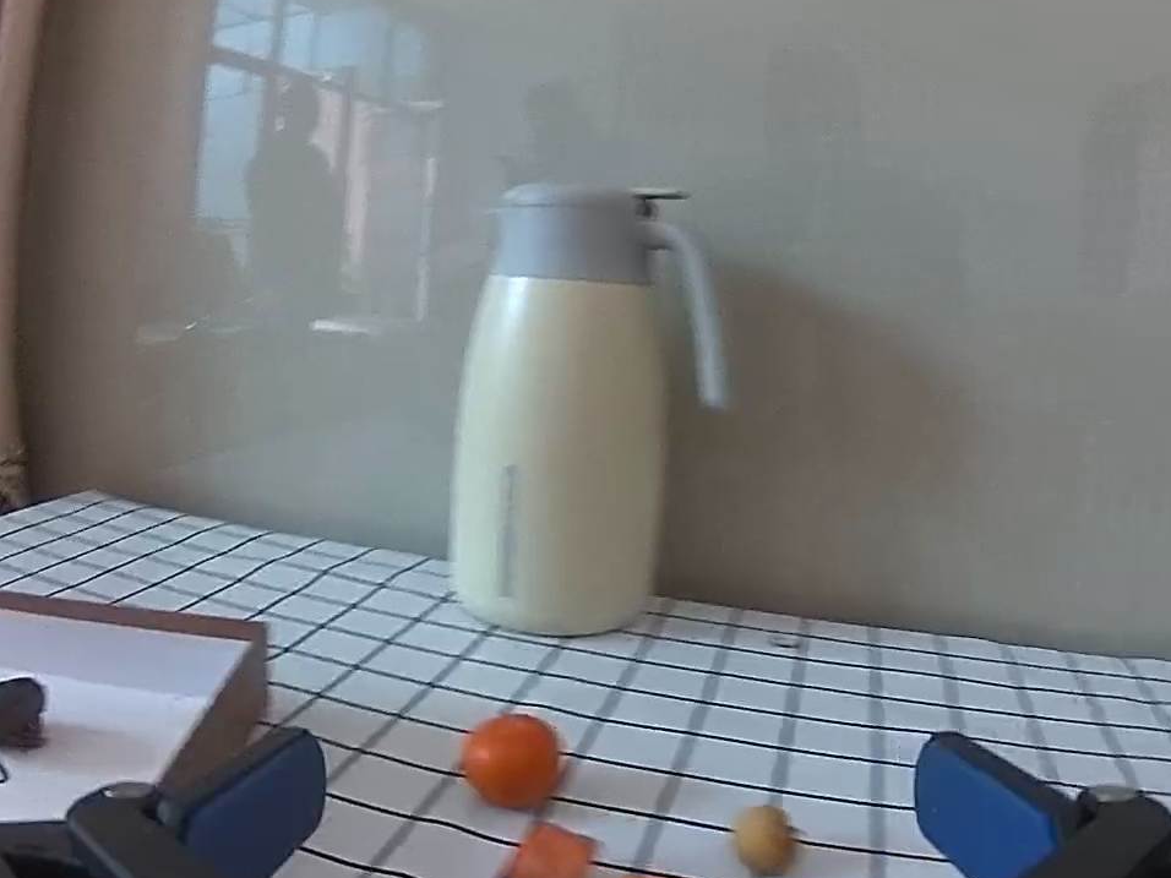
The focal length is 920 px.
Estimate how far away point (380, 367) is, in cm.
70.5
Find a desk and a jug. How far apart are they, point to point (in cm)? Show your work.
Desk: at (1014, 708), depth ≈ 51.0 cm
Jug: at (561, 426), depth ≈ 53.8 cm
Difference in the image plane ≈ 32.1 cm
Depth difference = 53.8 − 51.0 = 2.8 cm
Straight-line distance = √(difference in the image plane² + depth difference²) = √(32.1² + 2.8²) = 32.2 cm
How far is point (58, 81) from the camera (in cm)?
73.3
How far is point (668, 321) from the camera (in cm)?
62.1
